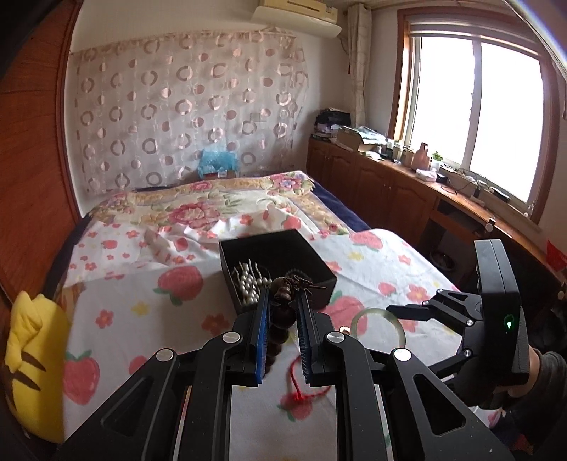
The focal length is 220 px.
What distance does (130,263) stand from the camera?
66.3 cm

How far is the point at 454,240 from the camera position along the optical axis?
4.184 feet

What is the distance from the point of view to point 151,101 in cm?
131.9

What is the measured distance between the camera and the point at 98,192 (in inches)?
58.50

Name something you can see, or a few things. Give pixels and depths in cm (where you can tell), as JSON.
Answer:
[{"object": "bed", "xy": [198, 212], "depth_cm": 105.1}, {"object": "brown wooden bead bracelet", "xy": [280, 326]}, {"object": "yellow plush toy", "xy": [34, 358]}]

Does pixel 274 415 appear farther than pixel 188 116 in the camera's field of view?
No

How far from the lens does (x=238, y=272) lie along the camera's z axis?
31.0cm

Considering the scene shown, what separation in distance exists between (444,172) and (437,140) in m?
0.407

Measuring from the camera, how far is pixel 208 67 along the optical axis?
1362mm

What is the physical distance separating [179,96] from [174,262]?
5.258 feet

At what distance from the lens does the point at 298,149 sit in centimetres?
217.2

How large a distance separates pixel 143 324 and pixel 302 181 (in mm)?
1319

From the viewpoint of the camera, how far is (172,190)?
3.963ft

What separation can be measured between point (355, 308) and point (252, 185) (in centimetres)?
117.4

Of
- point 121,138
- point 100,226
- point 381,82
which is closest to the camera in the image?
point 100,226

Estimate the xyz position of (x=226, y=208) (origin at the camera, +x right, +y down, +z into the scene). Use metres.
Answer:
(-0.294, -0.167, 1.096)

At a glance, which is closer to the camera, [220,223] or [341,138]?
[220,223]

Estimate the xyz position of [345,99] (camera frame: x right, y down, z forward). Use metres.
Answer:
(0.664, -1.498, 1.895)
